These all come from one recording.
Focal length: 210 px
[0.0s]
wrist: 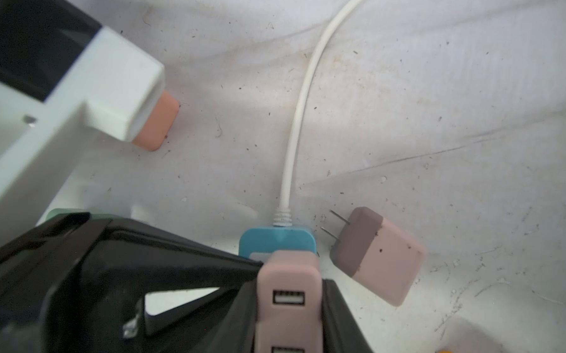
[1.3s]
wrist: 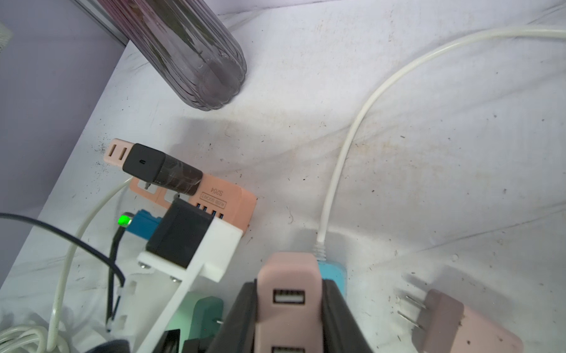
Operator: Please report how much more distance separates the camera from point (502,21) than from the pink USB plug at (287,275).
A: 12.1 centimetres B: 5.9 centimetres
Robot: A
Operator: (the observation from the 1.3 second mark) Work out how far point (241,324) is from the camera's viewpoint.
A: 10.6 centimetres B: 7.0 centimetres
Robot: B
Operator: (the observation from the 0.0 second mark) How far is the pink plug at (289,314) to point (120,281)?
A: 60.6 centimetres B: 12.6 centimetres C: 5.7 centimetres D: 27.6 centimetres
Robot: C
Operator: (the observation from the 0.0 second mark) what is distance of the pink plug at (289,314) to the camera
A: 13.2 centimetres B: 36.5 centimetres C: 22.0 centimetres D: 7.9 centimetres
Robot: D
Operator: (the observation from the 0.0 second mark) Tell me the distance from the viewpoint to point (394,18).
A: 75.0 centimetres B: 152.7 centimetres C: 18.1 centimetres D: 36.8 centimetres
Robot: C
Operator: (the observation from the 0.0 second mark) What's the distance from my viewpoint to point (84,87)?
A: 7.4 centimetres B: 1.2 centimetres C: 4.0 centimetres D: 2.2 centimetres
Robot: A
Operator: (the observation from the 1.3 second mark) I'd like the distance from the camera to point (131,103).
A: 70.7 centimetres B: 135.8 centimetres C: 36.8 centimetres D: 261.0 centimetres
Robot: C
